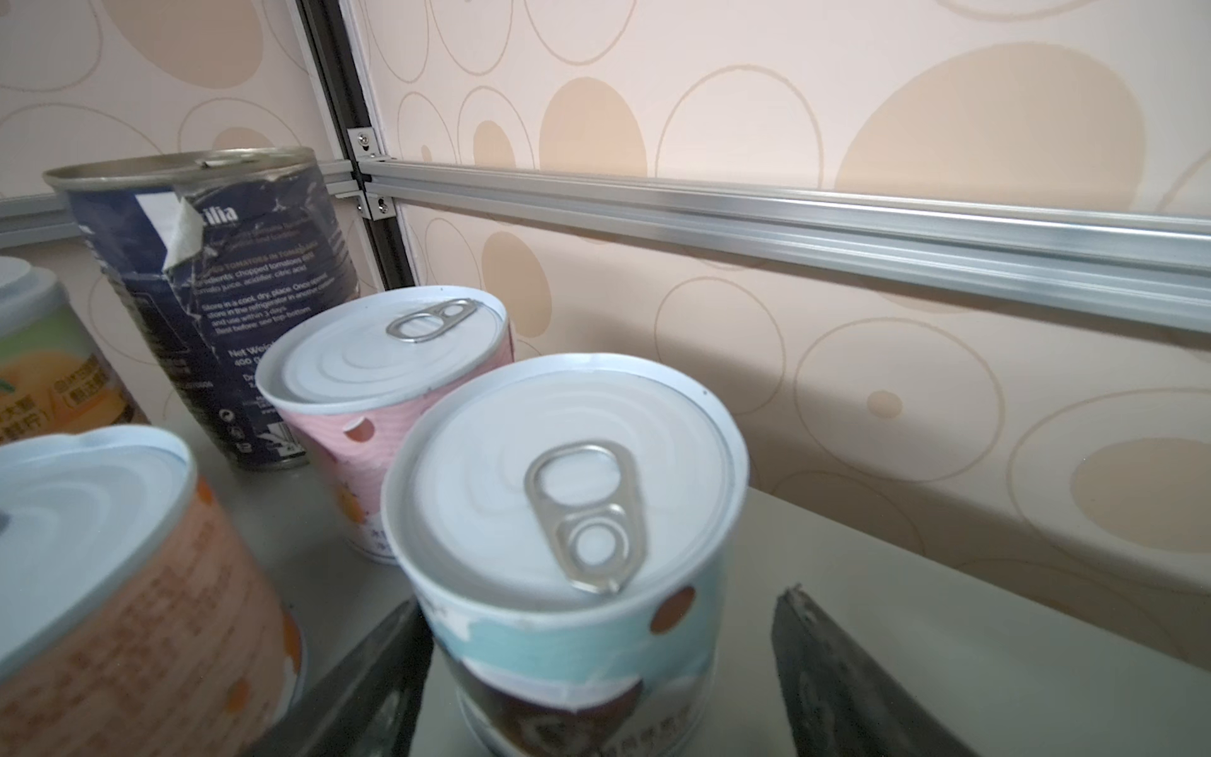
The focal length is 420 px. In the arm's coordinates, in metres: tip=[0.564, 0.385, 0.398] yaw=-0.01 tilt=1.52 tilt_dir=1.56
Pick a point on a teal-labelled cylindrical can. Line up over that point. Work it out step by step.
Teal-labelled cylindrical can: pixel (563, 472)
Where the gripper would land: (600, 615)
Gap right in the image ≈ -0.006 m
Gap up in the image ≈ 0.004 m
Image right, in the arm's axes = (cos(yaw), sin(yaw)) = (cos(-0.01), sin(-0.01)) = (1.000, -0.010)
Image up, in the arm's axes = (-sin(yaw), cos(yaw)) = (0.010, 1.000)
Move = gap right * image right + gap up * image up = -0.006 * (1.000, -0.010) + 0.004 * (0.010, 1.000) = (-0.006, 0.004) m
New position = tip + move = (0.564, 0.385) + (-0.006, 0.004) = (0.558, 0.389) m
Length of the move = sqrt((-0.006)^2 + 0.004^2) = 0.007 m
Lined up before the move (within 0.02 m)? 0.007 < 0.02, so yes
